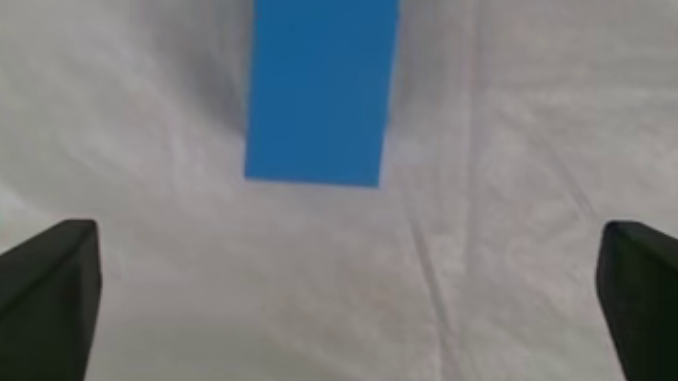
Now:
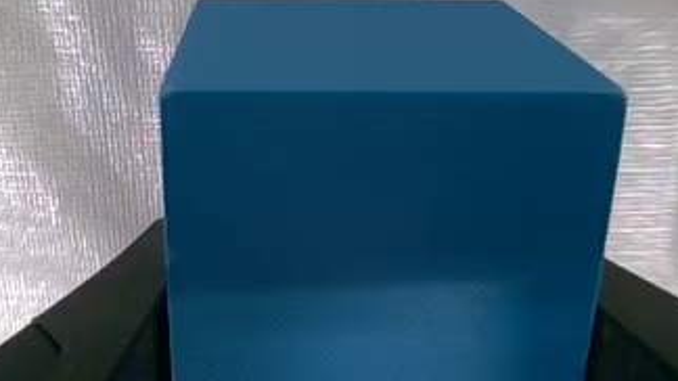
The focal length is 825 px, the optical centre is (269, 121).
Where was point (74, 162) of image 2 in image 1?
[162, 20]
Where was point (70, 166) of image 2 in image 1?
[160, 23]
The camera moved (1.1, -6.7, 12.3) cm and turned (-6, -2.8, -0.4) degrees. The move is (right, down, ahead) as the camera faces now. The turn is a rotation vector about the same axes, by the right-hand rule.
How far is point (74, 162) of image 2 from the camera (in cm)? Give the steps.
Same point in image 1: (162, 20)
Lens distortion: small
Without the rotation = (162, 20) rotated by (6, 2.8, 0.4) degrees = (202, -69)
Shift in y = -69 - 162 = -231 px
Pixels from centre = -69 - 121 = -190 px
Depth = (focal length · move down - pixels from centre · move ahead) / shift = (825 · (-6.7) - (-190) · 12.3) / (-231) = (-5527.5 - (-2337)) / (-231) = -3190.5 / (-231) = 13.8 cm
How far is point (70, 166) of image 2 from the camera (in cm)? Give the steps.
Same point in image 1: (160, 23)
Lens distortion: small
Without the rotation = (160, 23) rotated by (6, 2.8, 0.4) degrees = (200, -66)
Shift in y = -66 - 166 = -232 px
Pixels from centre = -66 - 121 = -187 px
Depth = (focal length · move down - pixels from centre · move ahead) / shift = (825 · (-6.7) - (-187) · 12.3) / (-232) = (-5527.5 - (-2300.1)) / (-232) = -3227.4 / (-232) = 13.9 cm
